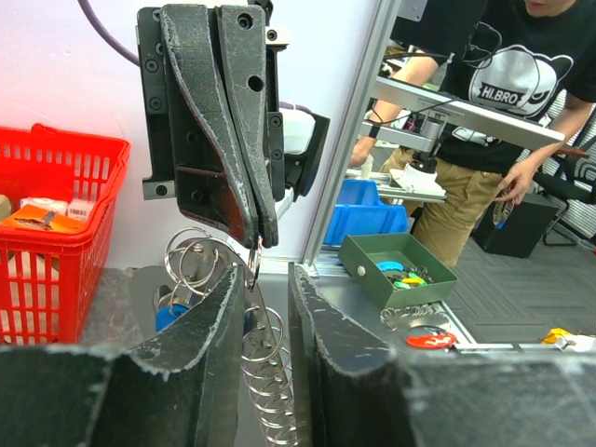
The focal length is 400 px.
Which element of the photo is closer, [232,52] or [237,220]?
[237,220]

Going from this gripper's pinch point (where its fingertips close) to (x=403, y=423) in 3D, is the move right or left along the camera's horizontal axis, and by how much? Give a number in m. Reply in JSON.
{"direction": "right", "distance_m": 0.021}

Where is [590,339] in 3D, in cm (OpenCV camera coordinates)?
(57.3, 22.8, 82.4)

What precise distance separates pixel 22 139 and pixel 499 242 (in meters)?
3.220

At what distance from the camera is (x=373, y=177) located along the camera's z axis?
57.32 inches

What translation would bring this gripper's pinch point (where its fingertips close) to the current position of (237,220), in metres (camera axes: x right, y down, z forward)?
(-0.013, -0.020, 0.013)

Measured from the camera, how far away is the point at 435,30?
2.687ft

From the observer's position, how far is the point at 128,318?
65.1 centimetres

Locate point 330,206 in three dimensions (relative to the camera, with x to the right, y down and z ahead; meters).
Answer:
(0.066, -0.036, 0.859)

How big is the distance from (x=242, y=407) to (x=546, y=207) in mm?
3130

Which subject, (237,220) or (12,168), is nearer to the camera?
(237,220)

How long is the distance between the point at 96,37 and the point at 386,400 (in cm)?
71.2

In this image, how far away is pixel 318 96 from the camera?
2.416 ft

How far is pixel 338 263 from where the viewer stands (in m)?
0.960

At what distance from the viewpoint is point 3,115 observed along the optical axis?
2.044ft

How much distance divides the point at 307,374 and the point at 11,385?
0.180ft

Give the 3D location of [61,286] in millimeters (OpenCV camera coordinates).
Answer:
(-285, 76, 463)

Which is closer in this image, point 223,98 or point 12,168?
point 223,98

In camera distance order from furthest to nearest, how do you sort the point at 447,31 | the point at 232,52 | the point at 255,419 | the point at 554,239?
the point at 554,239 → the point at 447,31 → the point at 255,419 → the point at 232,52

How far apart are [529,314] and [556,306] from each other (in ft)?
0.996

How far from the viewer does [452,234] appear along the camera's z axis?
1528 millimetres

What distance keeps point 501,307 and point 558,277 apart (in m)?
0.923

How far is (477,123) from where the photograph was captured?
0.864 m

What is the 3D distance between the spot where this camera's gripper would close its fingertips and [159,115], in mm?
111

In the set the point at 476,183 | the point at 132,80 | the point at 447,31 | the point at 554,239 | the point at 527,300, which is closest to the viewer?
the point at 132,80

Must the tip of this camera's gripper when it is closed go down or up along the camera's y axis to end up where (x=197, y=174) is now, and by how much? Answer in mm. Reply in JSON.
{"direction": "up", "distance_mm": 44}

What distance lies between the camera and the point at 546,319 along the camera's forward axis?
8.220 ft
